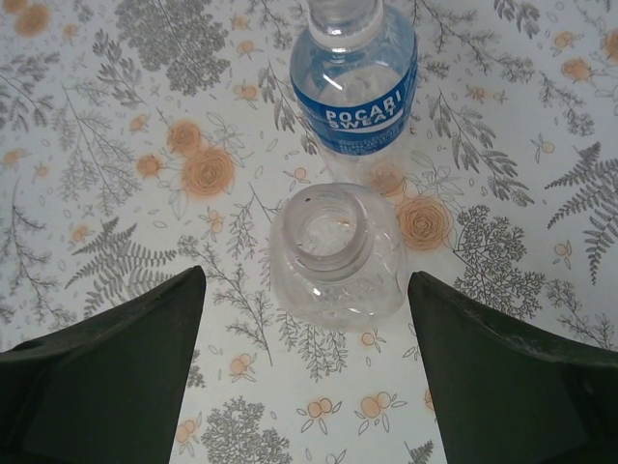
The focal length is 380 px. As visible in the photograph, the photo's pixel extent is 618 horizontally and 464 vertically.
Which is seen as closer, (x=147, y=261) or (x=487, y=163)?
(x=487, y=163)

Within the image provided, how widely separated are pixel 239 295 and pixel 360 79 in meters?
0.178

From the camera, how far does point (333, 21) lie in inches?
5.97

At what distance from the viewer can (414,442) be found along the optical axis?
0.776 feet

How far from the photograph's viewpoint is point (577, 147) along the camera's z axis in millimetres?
263

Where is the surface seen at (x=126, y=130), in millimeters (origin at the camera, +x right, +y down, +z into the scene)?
(-165, -90, 338)

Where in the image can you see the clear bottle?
(336, 256)

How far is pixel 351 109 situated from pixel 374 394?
0.180 meters

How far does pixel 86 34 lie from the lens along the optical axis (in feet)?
1.238

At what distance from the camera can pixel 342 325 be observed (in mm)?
261

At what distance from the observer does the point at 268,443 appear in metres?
0.252

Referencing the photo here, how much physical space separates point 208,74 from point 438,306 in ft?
0.995

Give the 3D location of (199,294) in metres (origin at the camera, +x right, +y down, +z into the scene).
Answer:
(-0.043, 0.024, 0.145)

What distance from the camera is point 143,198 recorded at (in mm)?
317

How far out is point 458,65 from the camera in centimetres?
29.5

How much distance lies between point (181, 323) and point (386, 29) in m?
0.141

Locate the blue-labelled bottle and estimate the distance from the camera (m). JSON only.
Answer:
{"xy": [355, 92], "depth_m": 0.170}

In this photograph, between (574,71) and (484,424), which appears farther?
(574,71)

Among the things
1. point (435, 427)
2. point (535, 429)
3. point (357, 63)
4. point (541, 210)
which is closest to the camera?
point (535, 429)
